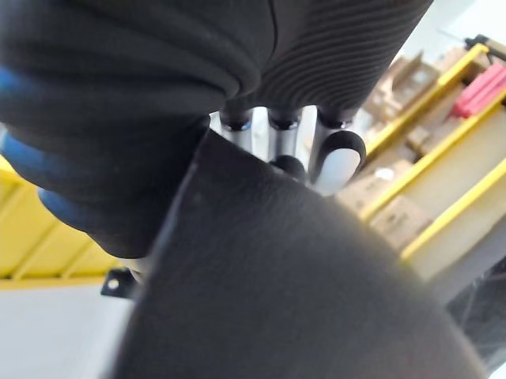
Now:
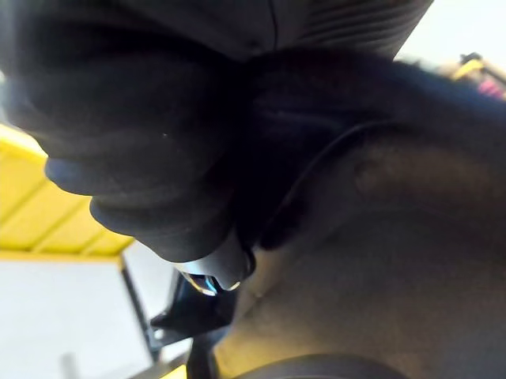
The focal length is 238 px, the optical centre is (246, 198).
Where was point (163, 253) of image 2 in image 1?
on the gripper
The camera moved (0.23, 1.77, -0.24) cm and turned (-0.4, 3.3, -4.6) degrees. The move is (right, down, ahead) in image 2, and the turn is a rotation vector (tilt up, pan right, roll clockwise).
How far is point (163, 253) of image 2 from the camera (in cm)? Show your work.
Same point in image 1: it moves with the camera, so can't triangulate
Depth ≈ 7.8 cm
